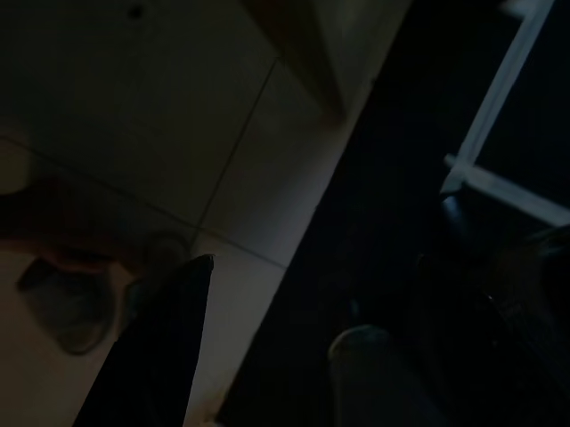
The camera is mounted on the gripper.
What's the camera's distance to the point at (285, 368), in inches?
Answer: 24.2 inches
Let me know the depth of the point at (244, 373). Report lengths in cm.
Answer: 61.4 centimeters
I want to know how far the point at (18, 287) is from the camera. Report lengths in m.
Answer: 0.548 meters
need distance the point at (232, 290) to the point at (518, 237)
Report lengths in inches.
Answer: 19.4 inches
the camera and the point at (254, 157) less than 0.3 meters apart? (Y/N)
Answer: N
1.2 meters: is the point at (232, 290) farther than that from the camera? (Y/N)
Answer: N
